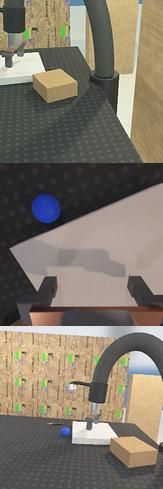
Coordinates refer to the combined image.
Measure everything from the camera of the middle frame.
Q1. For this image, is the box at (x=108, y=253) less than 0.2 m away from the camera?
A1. Yes.

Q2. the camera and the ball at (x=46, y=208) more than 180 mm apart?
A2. No.

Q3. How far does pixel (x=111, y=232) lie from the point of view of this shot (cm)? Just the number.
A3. 14.7

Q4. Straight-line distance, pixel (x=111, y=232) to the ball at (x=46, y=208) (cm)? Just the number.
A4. 8.2

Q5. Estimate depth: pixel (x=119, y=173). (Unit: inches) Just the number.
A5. 5.8

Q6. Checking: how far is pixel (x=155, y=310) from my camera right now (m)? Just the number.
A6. 0.101

